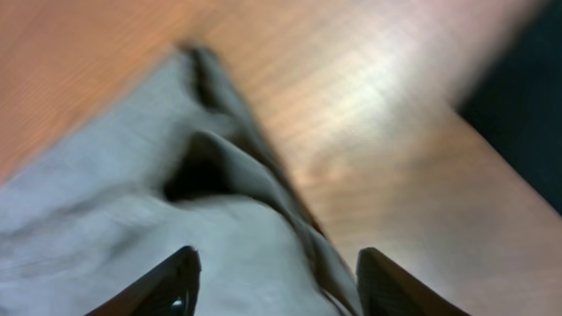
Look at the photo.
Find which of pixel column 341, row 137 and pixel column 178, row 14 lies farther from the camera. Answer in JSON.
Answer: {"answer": "pixel column 178, row 14"}
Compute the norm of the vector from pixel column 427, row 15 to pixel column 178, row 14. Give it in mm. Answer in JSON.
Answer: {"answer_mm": 158}
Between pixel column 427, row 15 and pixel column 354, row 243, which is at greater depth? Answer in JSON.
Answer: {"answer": "pixel column 354, row 243"}
